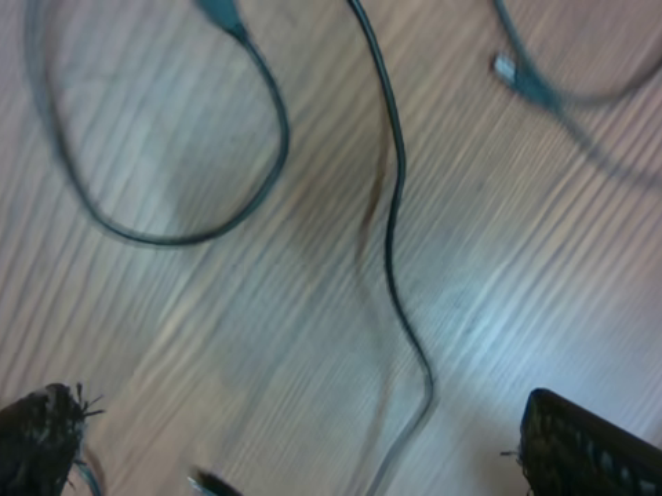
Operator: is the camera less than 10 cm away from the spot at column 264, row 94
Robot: no
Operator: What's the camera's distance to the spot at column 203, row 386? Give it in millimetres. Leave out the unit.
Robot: 279
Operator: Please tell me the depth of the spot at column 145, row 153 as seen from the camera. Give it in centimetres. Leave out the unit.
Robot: 24.4
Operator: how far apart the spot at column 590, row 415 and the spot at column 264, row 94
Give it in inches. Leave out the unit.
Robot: 8.7
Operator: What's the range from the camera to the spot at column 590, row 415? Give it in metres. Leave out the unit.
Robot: 0.080
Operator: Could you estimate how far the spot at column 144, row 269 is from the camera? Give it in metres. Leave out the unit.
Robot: 0.257
